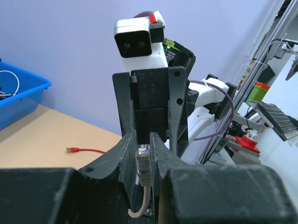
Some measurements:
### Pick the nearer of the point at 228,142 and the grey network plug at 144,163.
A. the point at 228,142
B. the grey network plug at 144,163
B

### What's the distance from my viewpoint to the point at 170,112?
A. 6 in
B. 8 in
B

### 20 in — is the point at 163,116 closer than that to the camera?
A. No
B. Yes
B

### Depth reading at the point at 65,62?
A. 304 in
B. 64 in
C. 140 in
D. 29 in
D

